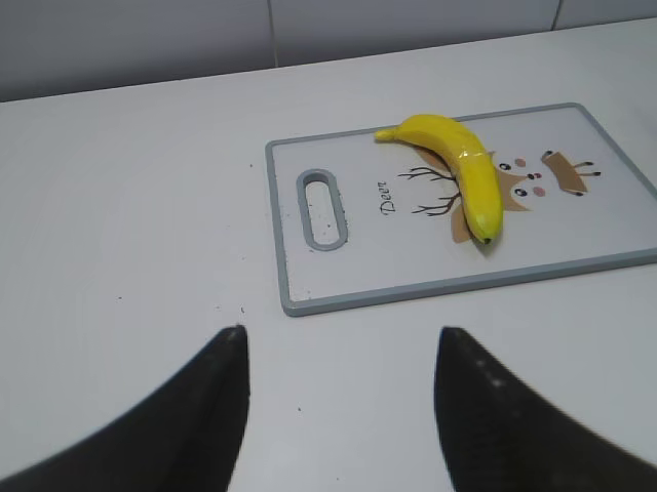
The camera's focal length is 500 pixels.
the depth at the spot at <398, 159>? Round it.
That's 53 cm.
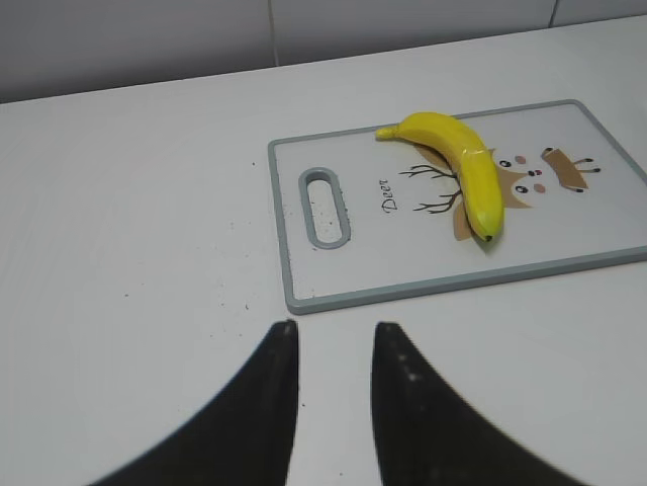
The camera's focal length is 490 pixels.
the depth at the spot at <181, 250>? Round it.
That's 46 cm.
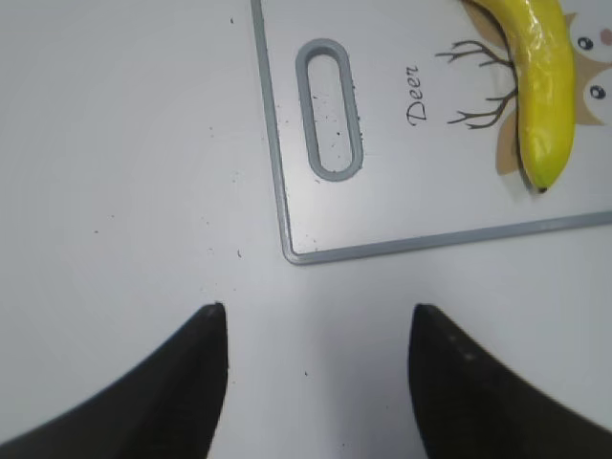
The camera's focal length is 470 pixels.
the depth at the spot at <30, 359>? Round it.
That's 35 cm.
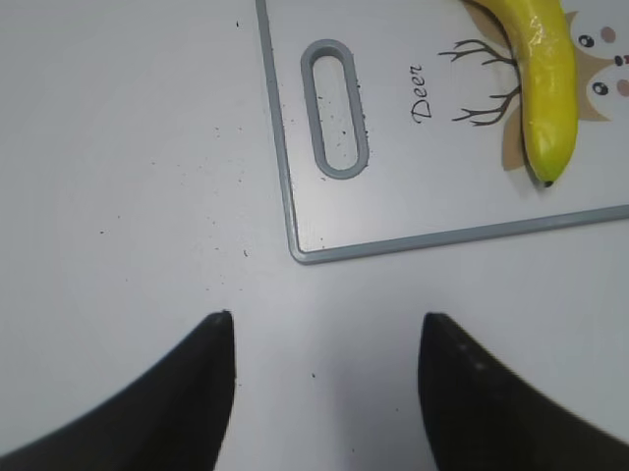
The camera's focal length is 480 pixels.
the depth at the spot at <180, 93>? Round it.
That's 38 cm.
